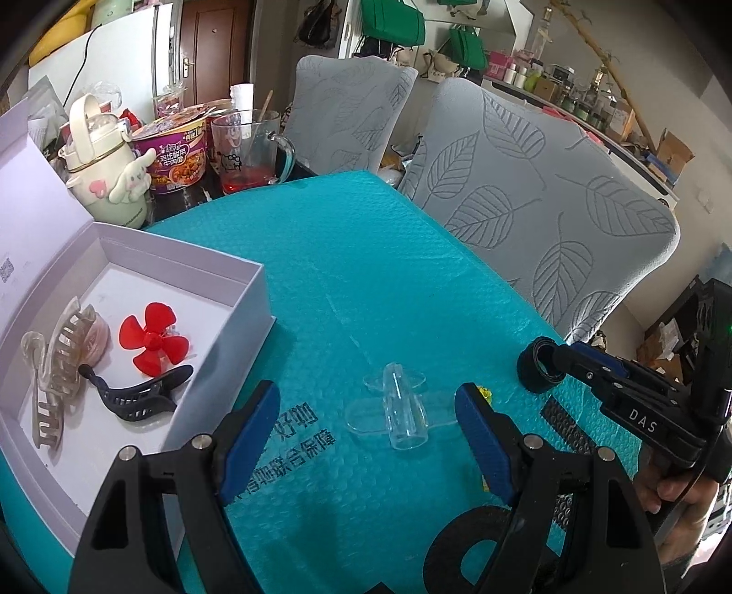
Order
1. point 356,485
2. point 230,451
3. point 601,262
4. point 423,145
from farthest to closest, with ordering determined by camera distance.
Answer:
point 423,145 → point 601,262 → point 356,485 → point 230,451

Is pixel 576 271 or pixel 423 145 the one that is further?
pixel 423 145

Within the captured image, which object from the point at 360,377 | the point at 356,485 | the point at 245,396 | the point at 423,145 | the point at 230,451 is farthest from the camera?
the point at 423,145

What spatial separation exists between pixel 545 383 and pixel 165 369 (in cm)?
28.6

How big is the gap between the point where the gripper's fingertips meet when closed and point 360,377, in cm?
6.1

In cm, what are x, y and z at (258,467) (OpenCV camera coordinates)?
(-6.4, 9.6, 14.1)

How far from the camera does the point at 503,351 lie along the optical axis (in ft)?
0.718

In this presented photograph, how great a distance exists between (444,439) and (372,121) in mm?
626

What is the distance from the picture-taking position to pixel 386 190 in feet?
1.076

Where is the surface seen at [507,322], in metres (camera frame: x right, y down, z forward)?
(0.133, 0.012, 0.236)

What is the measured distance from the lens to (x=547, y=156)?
313mm

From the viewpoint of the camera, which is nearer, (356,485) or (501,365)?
(356,485)

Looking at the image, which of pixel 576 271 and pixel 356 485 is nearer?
pixel 356 485

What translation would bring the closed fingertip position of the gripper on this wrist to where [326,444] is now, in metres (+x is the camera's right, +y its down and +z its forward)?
(-0.023, 0.049, 0.027)

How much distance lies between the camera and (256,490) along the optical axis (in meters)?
0.131

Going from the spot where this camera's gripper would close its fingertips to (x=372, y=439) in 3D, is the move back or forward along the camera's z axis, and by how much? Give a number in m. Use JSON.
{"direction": "forward", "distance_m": 0.034}

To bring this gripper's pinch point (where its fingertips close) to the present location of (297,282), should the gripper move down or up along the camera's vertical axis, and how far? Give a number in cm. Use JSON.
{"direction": "up", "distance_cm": 5.8}

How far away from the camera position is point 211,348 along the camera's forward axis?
12.5cm

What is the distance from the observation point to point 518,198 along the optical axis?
13.73 inches

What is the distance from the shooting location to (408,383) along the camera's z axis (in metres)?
0.191

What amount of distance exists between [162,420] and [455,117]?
514mm

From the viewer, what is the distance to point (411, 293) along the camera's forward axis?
24.3 cm

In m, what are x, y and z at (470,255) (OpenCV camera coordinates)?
(0.113, -0.057, 0.280)

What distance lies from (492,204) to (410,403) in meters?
0.340

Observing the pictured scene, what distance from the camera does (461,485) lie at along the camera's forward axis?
0.150 metres

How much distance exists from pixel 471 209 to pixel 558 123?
0.232m

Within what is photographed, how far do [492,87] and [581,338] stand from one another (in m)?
1.459
